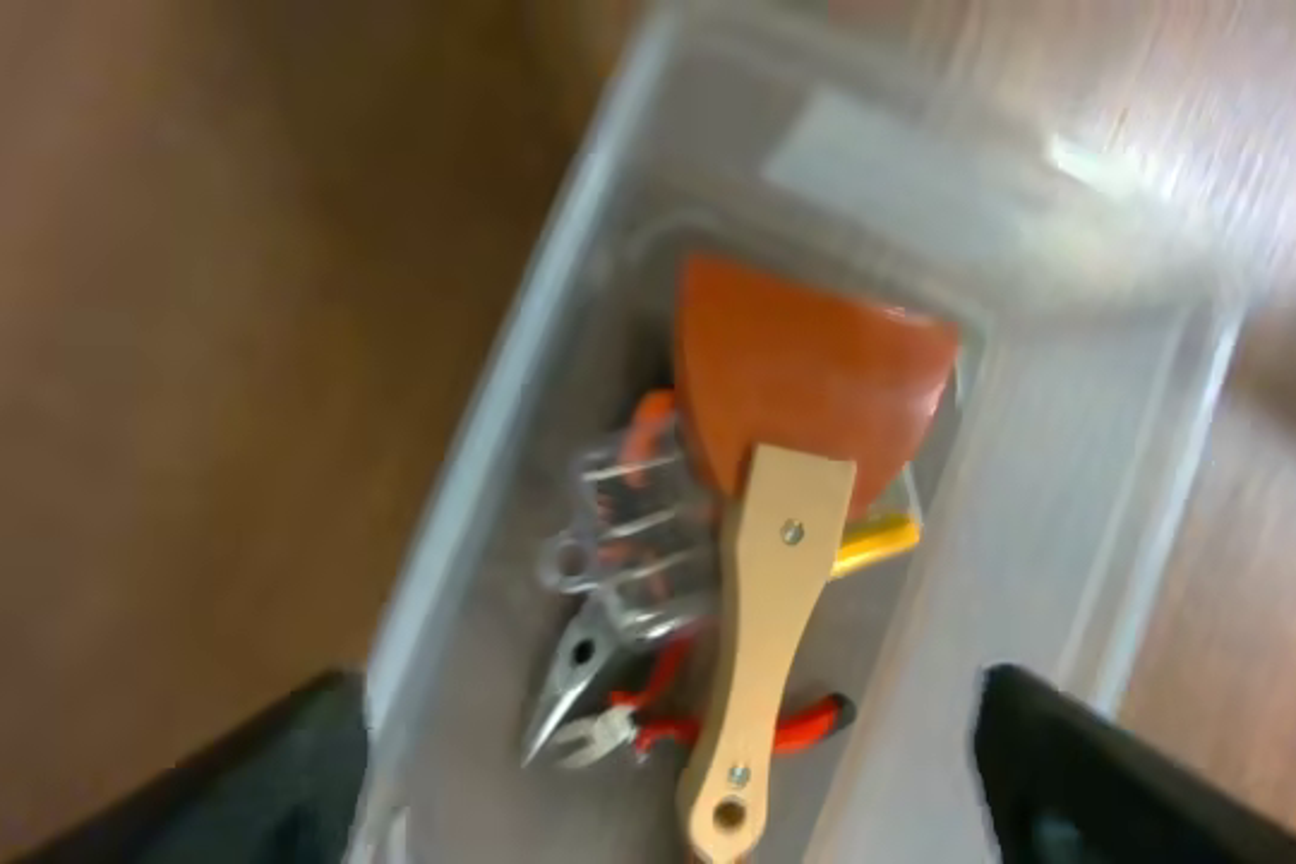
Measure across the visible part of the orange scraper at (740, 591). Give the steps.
Real span ≈ 17.1 cm
Edges: (679, 806), (825, 294)
Span in the image = √((825 − 679)² + (806 − 294)²) = 532 px
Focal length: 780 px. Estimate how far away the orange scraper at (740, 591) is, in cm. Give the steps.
Depth = focal length × real span / span in the image = 780 × 17.1 / 532 = 25.1 cm
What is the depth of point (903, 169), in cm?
23.2
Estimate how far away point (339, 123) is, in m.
0.277
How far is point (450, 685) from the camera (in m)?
0.279
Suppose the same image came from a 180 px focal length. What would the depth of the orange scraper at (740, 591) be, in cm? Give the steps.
Depth = focal length × real span / span in the image = 180 × 17.1 / 532 = 5.8 cm
